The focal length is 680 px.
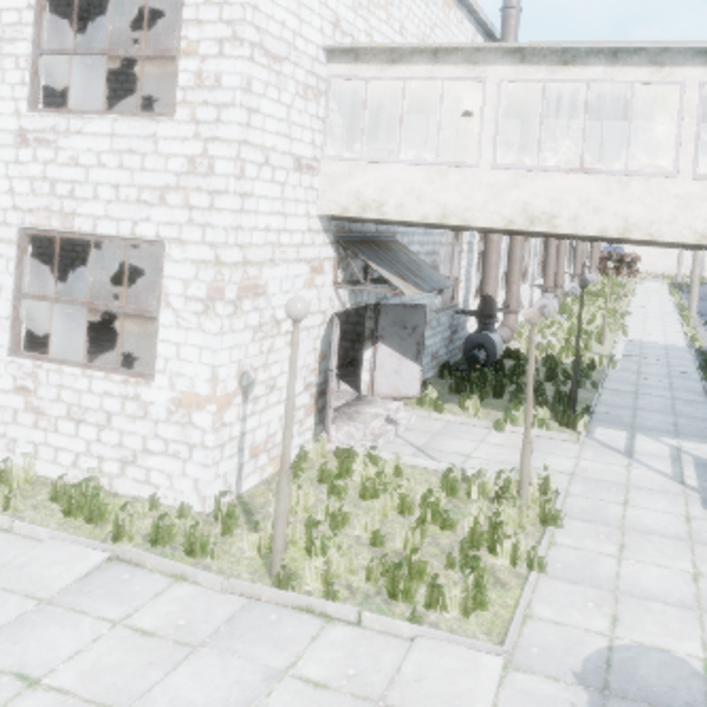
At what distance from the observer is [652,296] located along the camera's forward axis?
170 ft

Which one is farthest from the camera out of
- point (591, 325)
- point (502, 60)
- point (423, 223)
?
point (591, 325)

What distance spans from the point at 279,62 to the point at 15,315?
5967 millimetres

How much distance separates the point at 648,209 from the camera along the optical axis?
32.6 feet

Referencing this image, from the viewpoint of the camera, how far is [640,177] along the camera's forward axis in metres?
9.91

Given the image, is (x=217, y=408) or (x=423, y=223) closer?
(x=217, y=408)

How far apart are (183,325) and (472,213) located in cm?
489

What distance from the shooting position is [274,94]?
10.5 metres

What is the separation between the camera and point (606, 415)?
1707cm

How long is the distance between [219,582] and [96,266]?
1688 centimetres

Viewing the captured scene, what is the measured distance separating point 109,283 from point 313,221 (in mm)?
12930

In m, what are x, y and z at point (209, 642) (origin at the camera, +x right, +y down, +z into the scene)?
(-1.40, 2.87, 7.99)

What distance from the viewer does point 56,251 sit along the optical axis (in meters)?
23.9

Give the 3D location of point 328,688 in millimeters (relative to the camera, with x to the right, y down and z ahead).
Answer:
(-166, 3098, 7286)

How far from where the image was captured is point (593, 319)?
35.2 metres

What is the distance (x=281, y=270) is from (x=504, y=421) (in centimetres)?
664

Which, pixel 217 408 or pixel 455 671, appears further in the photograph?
pixel 217 408

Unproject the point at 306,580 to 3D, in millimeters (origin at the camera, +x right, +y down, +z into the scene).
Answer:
(-491, 2684, 9185)

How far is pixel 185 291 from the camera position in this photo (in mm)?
10564

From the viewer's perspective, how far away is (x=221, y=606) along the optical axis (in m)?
8.63

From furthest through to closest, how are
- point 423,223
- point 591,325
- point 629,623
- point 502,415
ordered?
point 591,325, point 502,415, point 423,223, point 629,623

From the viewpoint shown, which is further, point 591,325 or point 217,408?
point 591,325

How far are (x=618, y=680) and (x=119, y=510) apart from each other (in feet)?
23.4
